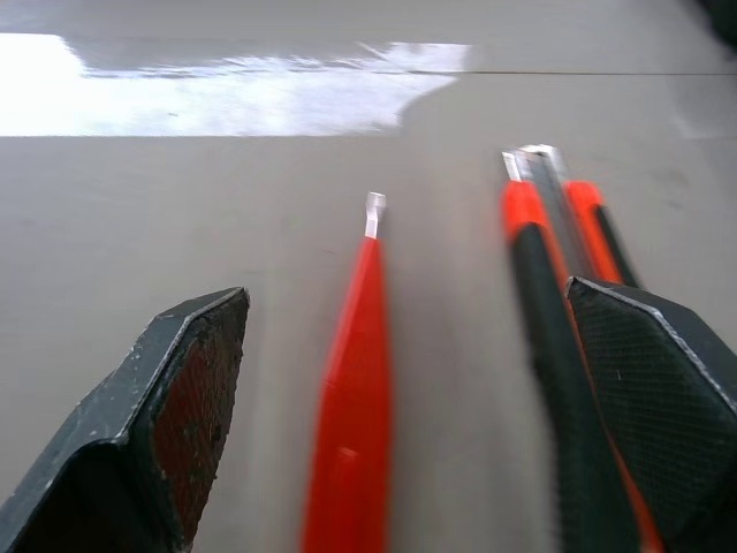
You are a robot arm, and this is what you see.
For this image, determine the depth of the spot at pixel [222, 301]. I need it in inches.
3.4
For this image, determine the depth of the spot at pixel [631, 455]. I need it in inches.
2.9
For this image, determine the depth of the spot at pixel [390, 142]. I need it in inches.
6.4
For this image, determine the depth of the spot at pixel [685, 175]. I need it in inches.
6.2
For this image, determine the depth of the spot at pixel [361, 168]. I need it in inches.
6.1
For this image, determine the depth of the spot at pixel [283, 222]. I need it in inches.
5.5
